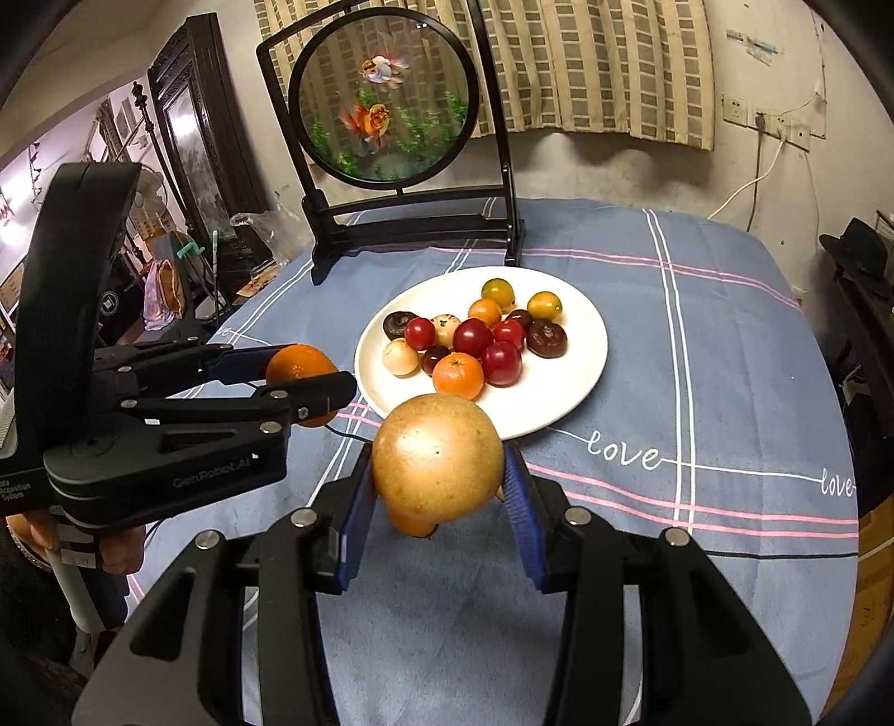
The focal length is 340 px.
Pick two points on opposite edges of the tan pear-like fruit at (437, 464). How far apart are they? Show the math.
True size ~ 4.2 cm
Edge pixels: (406, 401), (464, 516)
Size in the image = sqrt((464 - 406)**2 + (516 - 401)**2) = 129 px
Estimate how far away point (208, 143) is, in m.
1.031
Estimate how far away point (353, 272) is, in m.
0.551
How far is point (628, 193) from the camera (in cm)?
87.5
